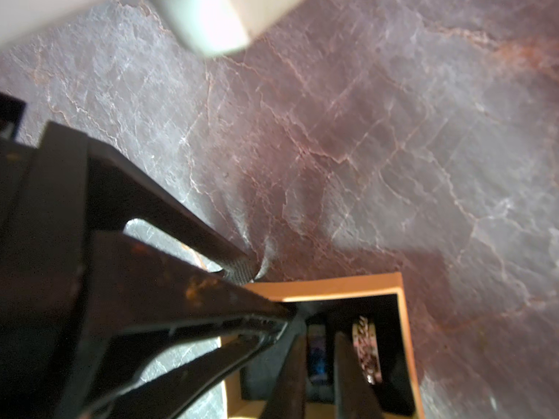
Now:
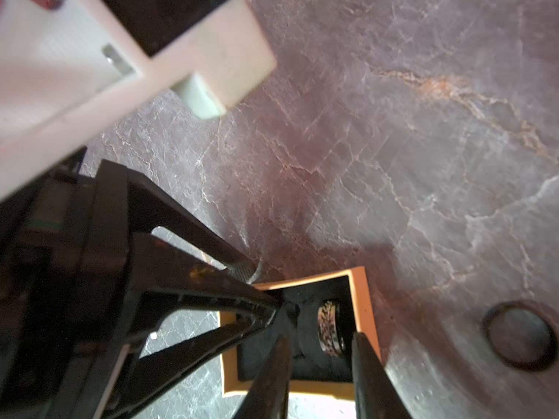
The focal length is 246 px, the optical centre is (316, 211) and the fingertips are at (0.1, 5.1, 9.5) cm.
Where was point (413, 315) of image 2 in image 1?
[473, 345]
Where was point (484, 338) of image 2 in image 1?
out of view
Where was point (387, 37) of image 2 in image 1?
out of view
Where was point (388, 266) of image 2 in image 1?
[443, 286]
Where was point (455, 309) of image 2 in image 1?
[528, 341]
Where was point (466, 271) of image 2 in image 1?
[547, 297]
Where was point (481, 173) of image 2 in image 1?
out of view
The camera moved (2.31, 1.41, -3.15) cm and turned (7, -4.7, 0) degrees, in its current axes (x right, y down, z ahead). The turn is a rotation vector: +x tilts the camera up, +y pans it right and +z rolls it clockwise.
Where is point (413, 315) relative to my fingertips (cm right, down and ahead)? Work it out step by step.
In image 1: (473, 345)
Lens distortion: small
Without the rotation = (473, 345) rotated by (-7, 4.7, 0) degrees = (518, 397)
Parallax in x = 518 - 413 = 105 px
Pixels from centre = 518 - 316 = 202 px
Depth = (focal length * move right - pixels from centre * move ahead) / parallax = (246 * 2.31 - 202 * (-3.15)) / 105 = (568.26 - (-636.3)) / 105 = 1204.56 / 105 = 11.5 cm
Right of the camera: about 4.5 cm
Down from the camera: about 4.5 cm
Offset = (right, down, depth) - fingertips = (4.5, 4.5, 11.5) - (0.1, 5.1, 9.5) = (4.4, -0.6, 2.0) cm
Between the fingers? no
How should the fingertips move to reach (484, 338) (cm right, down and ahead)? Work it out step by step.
In image 1: out of view, so can't triangulate
Depth: about 10.2 cm
Right of the camera: about 7.0 cm
Down from the camera: about 4.9 cm
Offset = (right, down, depth) - fingertips = (7.0, 4.9, 10.2) - (0.1, 5.1, 9.5) = (6.9, -0.2, 0.7) cm
Between the fingers? no
